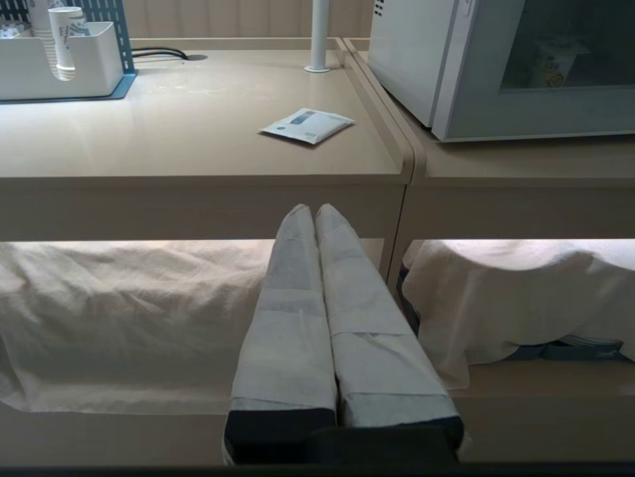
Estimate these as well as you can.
Q: Please tell me whether the surface at (229, 277) or the surface at (154, 159) is farther from the camera.
A: surface at (229, 277)
Q: Camera distance of the surface at (233, 93), in cm? Leave out the unit.
A: 79.0
Q: How far is it from the surface at (46, 40) over to the surface at (233, 93), in cm? Leave out the unit.
A: 33.0
Q: At what distance from the camera does the surface at (364, 150) appear, in cm? Leave out the unit.
A: 60.3
Q: does the camera sit more than 200 centimetres from the surface at (320, 108)
(yes/no)
A: no
